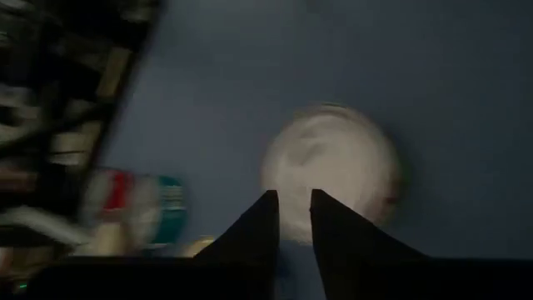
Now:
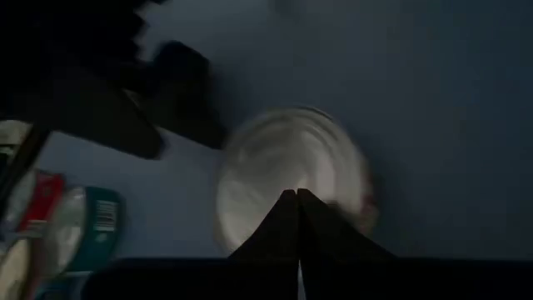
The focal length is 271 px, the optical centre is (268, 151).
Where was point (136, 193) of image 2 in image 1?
[195, 178]
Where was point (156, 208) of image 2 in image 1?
[216, 188]
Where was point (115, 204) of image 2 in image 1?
[181, 188]
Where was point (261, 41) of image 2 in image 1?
[293, 34]
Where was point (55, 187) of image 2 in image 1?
[122, 181]
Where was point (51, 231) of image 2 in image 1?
[130, 214]
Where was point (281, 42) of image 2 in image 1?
[313, 34]
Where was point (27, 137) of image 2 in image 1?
[89, 142]
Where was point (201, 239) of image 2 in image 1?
hidden
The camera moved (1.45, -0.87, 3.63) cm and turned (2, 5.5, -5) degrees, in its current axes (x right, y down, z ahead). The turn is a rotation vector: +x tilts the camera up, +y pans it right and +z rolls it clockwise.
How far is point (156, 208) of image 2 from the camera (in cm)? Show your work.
Match in image 1: (216, 188)
Lens distortion: small
With the camera's turn undone = (216, 188) rotated by (-2, -5.5, 5) degrees = (185, 193)
Disparity in x = 185 - 156 = 29 px
Pixels from centre = 185 - 268 = -83 px
Depth = (focal length * move right - pixels from centre * move ahead) / disparity = (271 * 1.45 - (-83) * 3.63) / 29 = (392.95 - (-301.29)) / 29 = 694.24 / 29 = 23.9 cm
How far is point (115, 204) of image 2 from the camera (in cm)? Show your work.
Match in image 1: (181, 188)
Lens distortion: small
With the camera's turn undone = (181, 188) rotated by (-2, -5.5, 5) degrees = (147, 190)
Disparity in x = 147 - 115 = 32 px
Pixels from centre = 147 - 268 = -121 px
Depth = (focal length * move right - pixels from centre * move ahead) / disparity = (271 * 1.45 - (-121) * 3.63) / 32 = (392.95 - (-439.23)) / 32 = 832.18 / 32 = 26.0 cm
